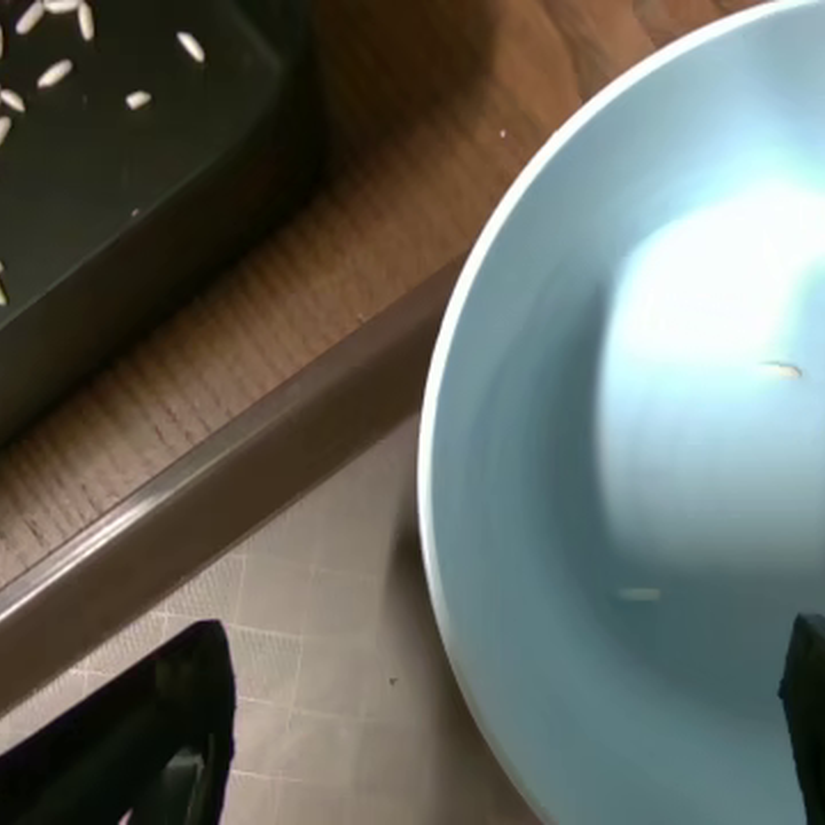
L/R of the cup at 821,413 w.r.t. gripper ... right
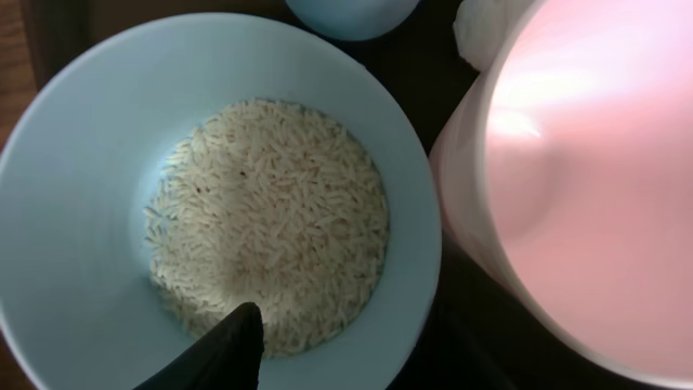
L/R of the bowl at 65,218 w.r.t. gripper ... left
